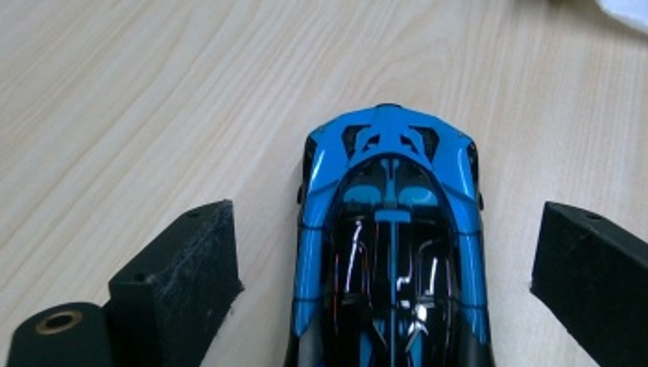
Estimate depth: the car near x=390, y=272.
12.2 centimeters
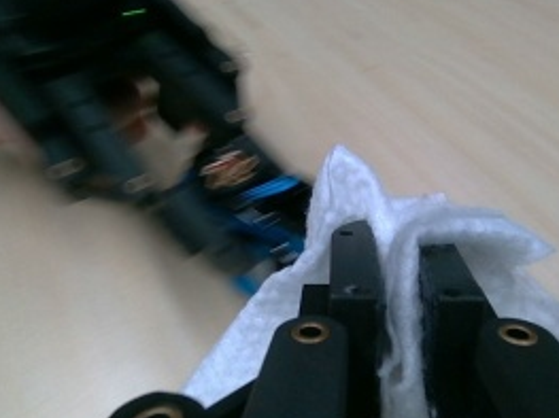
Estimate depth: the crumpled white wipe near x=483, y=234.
8.9 centimeters
